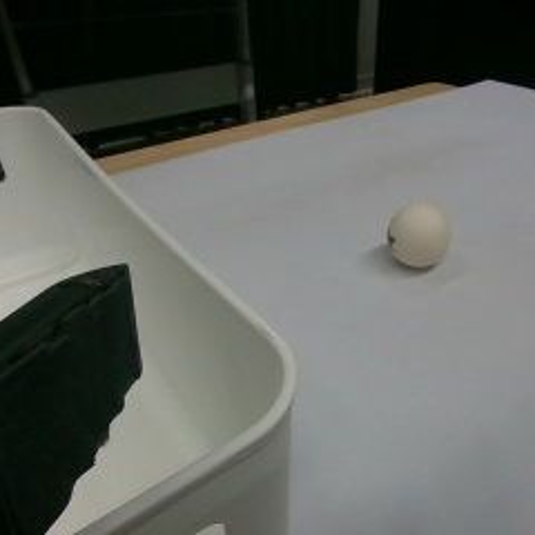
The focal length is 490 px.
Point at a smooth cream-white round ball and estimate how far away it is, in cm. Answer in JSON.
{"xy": [420, 228], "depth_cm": 29.3}
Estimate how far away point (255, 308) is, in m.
0.279
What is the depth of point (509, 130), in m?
0.541
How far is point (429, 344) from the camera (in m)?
0.256
